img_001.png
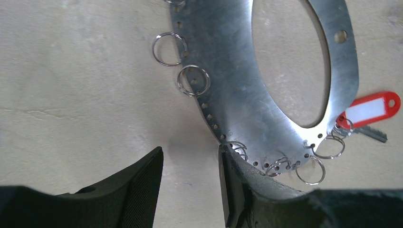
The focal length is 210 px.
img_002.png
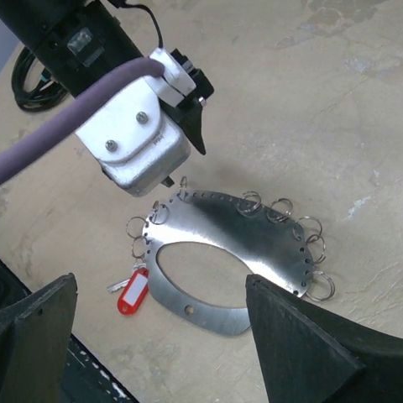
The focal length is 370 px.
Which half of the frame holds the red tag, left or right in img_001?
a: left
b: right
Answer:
b
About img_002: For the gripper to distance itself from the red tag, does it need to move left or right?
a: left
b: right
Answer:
b
